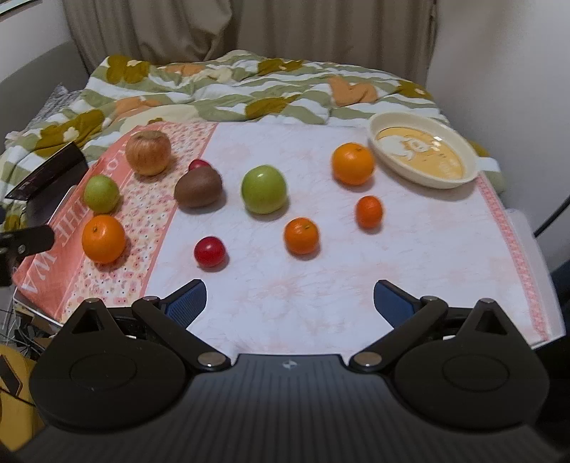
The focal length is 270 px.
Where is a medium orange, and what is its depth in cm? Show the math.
Pixel: (353, 163)
Opposite edges: (353, 142), (353, 187)
Size in pixels = 187 - 142 = 45 px
Actual size ~ 5.8 cm
Depth = focal length * actual size / size in pixels = 270 * 5.8 / 45 = 34.8 cm
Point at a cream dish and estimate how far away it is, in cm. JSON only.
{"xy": [463, 157], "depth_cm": 38.6}
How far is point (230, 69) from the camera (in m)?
1.054
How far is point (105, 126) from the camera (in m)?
0.806
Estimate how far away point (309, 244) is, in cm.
26.3
